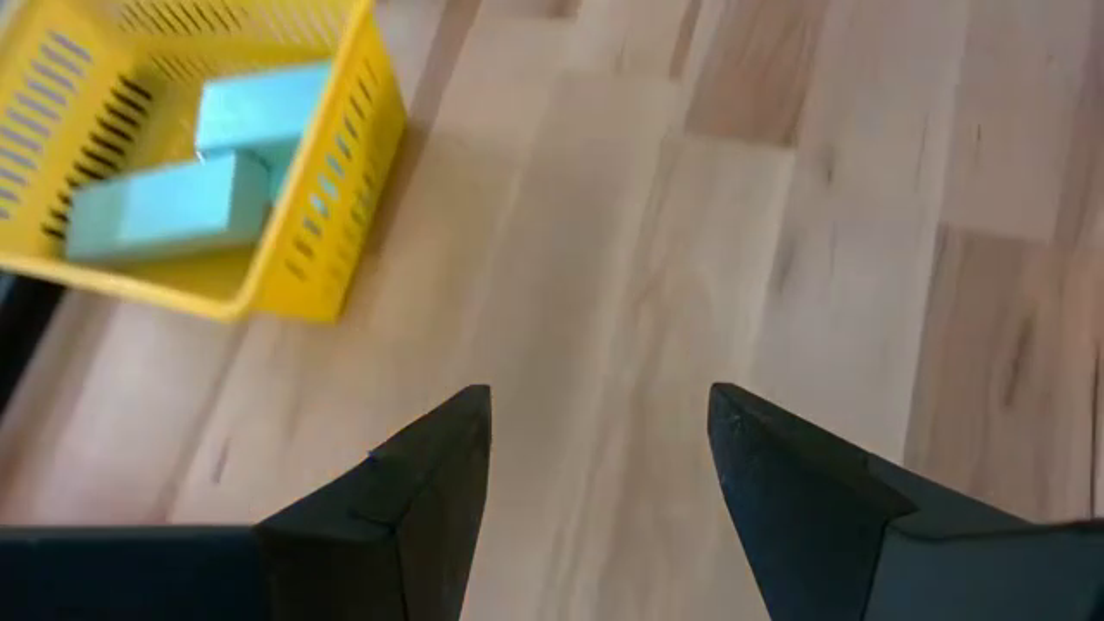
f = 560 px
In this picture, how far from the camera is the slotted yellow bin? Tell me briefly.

I'd say 0.230 meters.

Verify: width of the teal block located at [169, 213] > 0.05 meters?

No.

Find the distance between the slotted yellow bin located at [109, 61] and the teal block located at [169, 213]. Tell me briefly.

The distance is about 0.087 meters.

